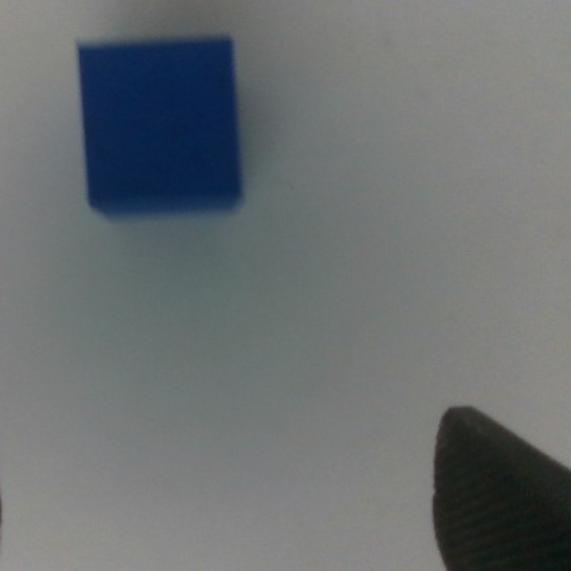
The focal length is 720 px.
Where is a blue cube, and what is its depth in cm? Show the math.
Pixel: (160, 124)
Opposite edges: (83, 132), (236, 122)
Apparent size = √((236 - 83)² + (132 - 122)²) = 153 px
Physical size ≈ 4.9 cm
Depth = focal length × physical size / apparent size = 720 × 4.9 / 153 = 23.1 cm
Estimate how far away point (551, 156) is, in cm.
27.6
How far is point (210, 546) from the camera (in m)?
0.284
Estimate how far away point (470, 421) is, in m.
0.108
